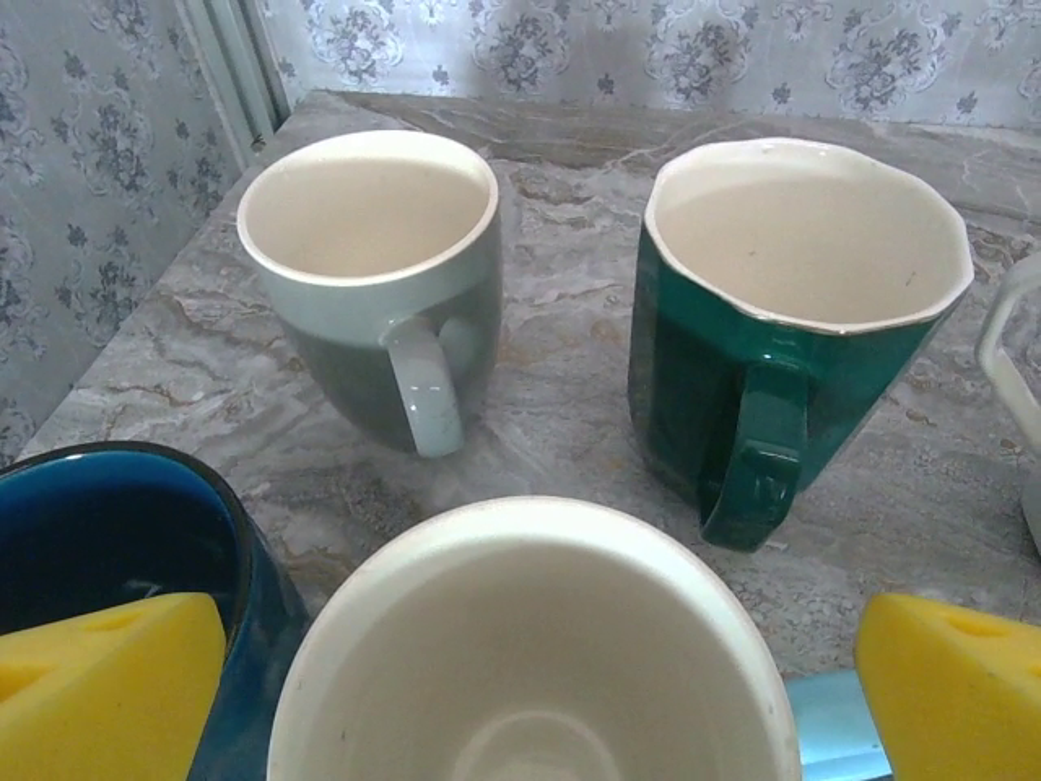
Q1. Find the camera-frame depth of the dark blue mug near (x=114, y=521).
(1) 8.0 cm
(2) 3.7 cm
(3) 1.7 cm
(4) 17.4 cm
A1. (4) 17.4 cm

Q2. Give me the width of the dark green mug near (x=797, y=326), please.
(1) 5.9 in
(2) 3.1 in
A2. (2) 3.1 in

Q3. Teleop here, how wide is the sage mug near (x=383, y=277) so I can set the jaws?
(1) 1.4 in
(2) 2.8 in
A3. (2) 2.8 in

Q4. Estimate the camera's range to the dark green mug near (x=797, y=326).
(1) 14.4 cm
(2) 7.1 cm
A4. (1) 14.4 cm

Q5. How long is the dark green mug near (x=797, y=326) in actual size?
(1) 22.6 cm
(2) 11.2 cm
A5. (2) 11.2 cm

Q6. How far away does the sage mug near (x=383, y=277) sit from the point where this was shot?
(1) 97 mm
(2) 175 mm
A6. (2) 175 mm

